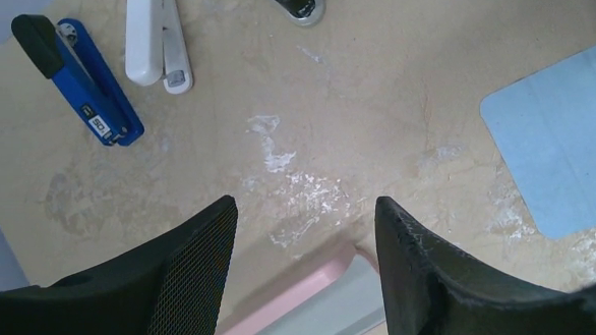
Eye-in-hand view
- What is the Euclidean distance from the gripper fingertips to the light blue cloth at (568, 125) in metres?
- I'd put it at 0.279 meters.
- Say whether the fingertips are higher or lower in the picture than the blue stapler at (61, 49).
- The fingertips are lower in the picture.
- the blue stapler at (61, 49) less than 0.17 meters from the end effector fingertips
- No.
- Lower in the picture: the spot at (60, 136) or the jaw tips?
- In the picture, the jaw tips appear lower than the spot at (60, 136).
